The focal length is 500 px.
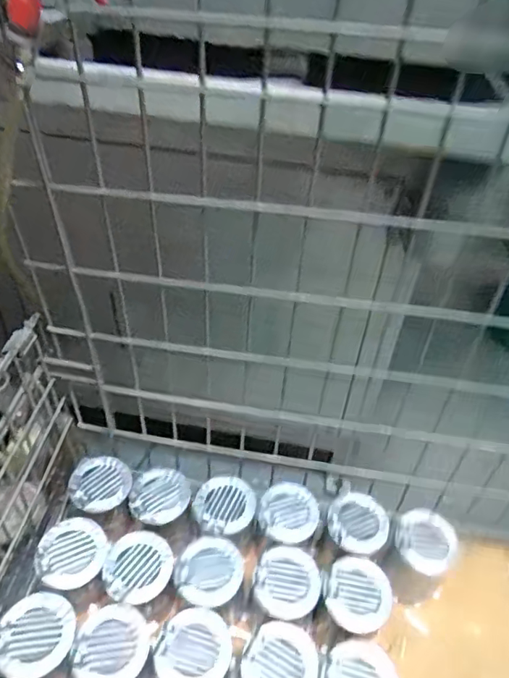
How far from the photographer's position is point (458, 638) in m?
0.70

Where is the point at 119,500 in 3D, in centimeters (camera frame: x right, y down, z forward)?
(-19.4, 23.2, 72.2)

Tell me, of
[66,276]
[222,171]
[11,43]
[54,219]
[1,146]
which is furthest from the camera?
[222,171]

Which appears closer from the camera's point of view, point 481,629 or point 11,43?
point 11,43

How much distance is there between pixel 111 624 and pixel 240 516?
7.95 inches

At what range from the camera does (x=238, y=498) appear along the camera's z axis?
0.72 m

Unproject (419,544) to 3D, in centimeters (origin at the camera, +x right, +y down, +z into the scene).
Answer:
(22.8, 28.4, 69.0)

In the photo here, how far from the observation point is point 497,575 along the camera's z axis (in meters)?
0.75

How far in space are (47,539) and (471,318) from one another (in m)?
0.59

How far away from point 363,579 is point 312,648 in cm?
10.6

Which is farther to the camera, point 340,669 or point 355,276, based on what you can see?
point 355,276

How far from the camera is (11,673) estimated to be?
1.824 feet

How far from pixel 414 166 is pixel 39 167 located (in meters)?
0.38

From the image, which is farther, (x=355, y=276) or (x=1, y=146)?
(x=355, y=276)

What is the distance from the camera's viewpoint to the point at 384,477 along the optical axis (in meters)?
0.72

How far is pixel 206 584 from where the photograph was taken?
0.64 metres

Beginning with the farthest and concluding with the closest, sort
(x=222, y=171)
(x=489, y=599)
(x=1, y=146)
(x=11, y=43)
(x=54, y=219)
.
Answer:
(x=489, y=599) → (x=222, y=171) → (x=54, y=219) → (x=1, y=146) → (x=11, y=43)

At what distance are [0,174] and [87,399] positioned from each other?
22.85 inches

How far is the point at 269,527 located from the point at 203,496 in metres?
0.11

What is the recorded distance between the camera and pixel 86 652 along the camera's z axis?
0.58 meters

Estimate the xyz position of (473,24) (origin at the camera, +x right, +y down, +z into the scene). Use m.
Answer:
(0.240, -0.345, 0.538)

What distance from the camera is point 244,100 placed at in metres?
0.42

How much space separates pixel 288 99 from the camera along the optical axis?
0.44 meters
